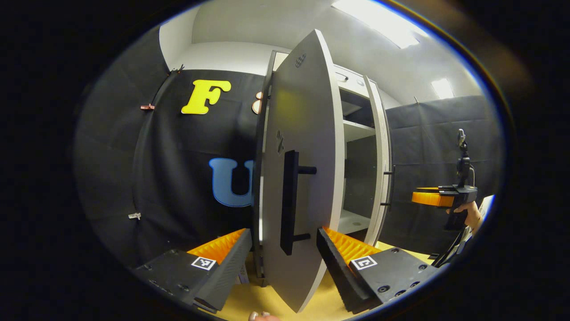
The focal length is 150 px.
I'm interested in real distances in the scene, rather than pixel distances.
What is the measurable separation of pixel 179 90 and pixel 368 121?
1118mm

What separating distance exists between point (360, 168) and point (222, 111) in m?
0.849

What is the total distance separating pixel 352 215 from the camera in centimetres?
62.0

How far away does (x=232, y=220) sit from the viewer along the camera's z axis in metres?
0.731

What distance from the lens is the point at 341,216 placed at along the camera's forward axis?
618 mm

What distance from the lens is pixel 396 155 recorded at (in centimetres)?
107.8

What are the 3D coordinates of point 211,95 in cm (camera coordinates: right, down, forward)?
(-45.2, -46.8, 70.8)

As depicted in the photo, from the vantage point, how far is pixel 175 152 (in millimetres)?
612

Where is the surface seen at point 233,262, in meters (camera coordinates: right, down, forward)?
(-0.041, 0.090, 0.080)

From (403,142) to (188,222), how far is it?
183.7 cm

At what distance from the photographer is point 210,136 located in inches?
27.96

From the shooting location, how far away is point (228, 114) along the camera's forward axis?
758 millimetres

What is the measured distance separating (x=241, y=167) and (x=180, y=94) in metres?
0.676

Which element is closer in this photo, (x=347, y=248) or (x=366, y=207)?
(x=347, y=248)

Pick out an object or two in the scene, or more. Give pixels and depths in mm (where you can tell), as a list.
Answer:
- pale wooden tabletop (320, 306)
- cabinet floor (354, 220): 544 mm
- shelf (356, 129): 551 mm

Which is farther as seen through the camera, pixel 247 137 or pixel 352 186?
pixel 247 137

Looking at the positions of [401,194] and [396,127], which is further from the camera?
[396,127]

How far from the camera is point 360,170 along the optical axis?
2.136ft
